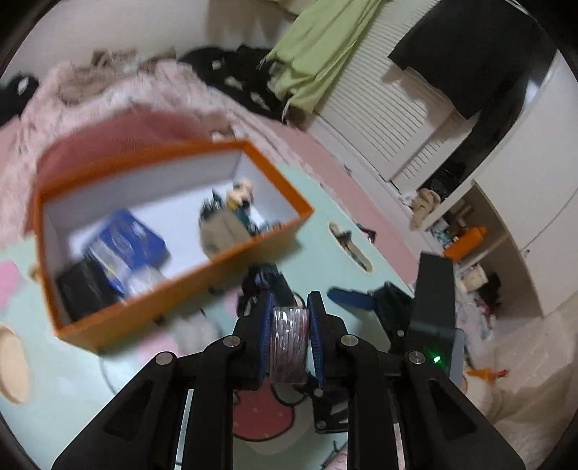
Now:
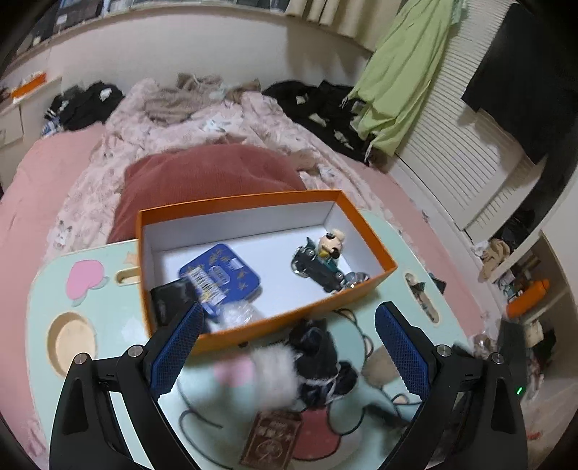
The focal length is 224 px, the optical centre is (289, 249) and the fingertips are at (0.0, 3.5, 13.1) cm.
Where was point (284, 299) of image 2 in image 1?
[192, 259]
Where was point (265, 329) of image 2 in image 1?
[175, 295]
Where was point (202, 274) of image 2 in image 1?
[104, 246]
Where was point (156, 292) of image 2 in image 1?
[62, 279]
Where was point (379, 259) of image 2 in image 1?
[293, 204]
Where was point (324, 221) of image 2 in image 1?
[232, 173]
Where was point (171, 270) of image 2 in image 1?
[77, 250]
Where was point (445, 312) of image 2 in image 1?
[377, 260]
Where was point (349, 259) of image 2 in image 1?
[261, 209]
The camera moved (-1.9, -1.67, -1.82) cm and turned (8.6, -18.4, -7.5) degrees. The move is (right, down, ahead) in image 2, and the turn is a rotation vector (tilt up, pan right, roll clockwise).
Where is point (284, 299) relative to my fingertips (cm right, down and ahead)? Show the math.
Same point in image 1: (192, 259)
Lens distortion: too large to triangulate
Estimated depth ≈ 23.0 cm
Right of the camera = (x - centre x) · depth / focal length = (284 - 289) · 23.0 / 224 = -0.5 cm
Down from the camera = (y - centre y) · depth / focal length = (299 - 249) · 23.0 / 224 = 5.1 cm
From the fingertips = (right, down, depth) - fingertips = (-0.5, 5.1, 23.0) - (0.0, 3.5, 13.1) = (-0.5, 1.6, 9.9) cm
Between the fingers? no
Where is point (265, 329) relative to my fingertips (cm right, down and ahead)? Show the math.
Same point in image 1: (175, 295)
Lens distortion: too large to triangulate
Estimated depth ≈ 17.9 cm
Right of the camera ≈ -2.0 cm
Down from the camera ≈ 6.7 cm
From the fingertips = (right, down, depth) - fingertips = (-2.0, 6.7, 17.9) - (0.0, 3.5, 13.1) = (-2.0, 3.2, 4.8) cm
Between the fingers? no
